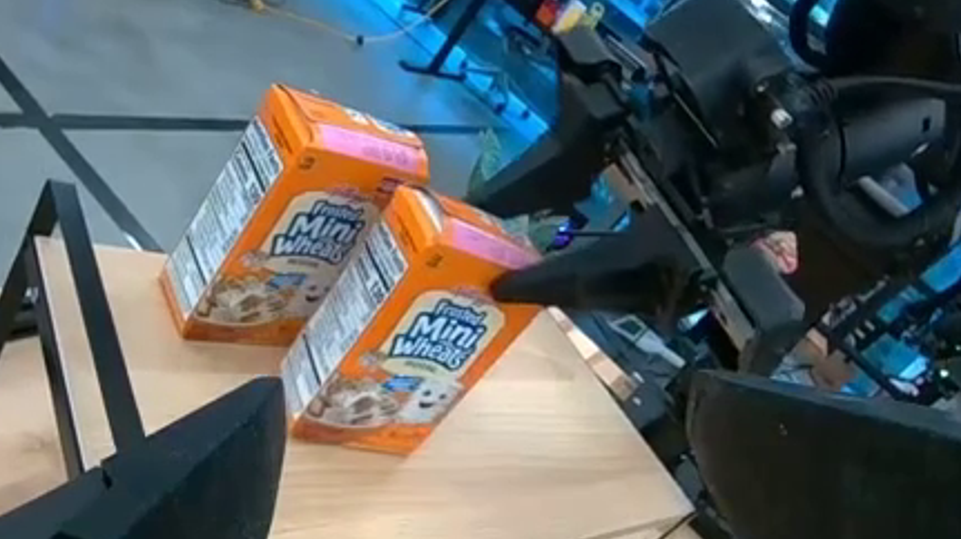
Q1. To get my fingers lined up with the orange box at (319, 163), which way and how far do I move sideways, in centimetres? Number only. Positive means left.
A1. 5.1

Q2. Homework: in the wrist camera image, how far above or below the gripper axis is the orange box at (319, 163), in centimetres? Number only. Use signs: + is up.
A2. 0.1

Q3. Determine if the end effector, advanced 8 cm along its pointing direction, would still be short of the orange box at (319, 163).
A3. Yes

